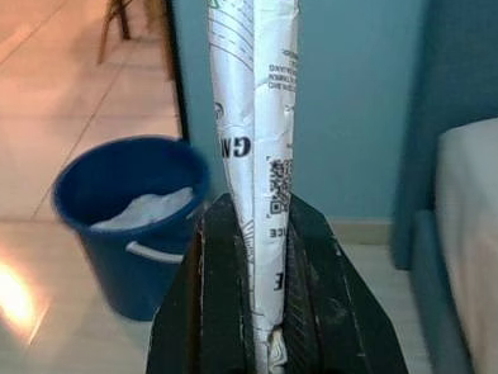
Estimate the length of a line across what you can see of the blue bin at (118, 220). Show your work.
Real size ~ 28.3 cm
Opposite edges: (95, 271), (158, 137)
Apparent size = sqrt((158 - 95)**2 + (271 - 137)**2) = 148 px
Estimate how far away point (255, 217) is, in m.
0.081
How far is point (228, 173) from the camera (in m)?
0.085
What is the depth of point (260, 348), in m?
0.082
